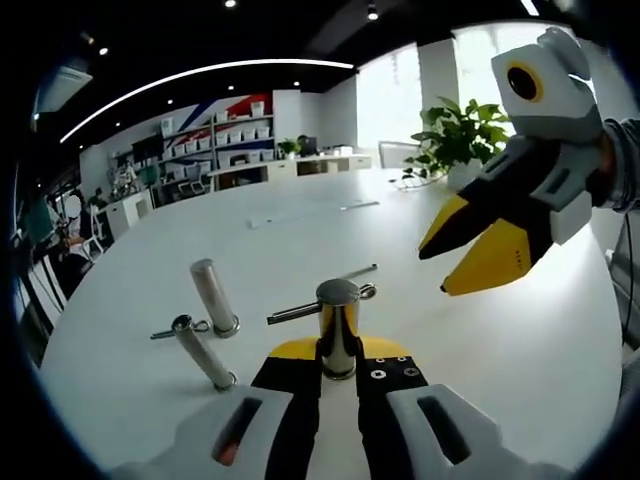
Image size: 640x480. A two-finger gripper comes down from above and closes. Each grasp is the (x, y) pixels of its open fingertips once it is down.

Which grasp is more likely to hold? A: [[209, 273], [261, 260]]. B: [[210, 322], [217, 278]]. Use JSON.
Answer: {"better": "B", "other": "misses"}

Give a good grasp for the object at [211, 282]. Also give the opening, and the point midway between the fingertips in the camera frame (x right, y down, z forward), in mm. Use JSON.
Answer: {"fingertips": [[184, 322], [241, 276]], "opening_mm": 66, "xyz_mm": [-93, 42, 144]}

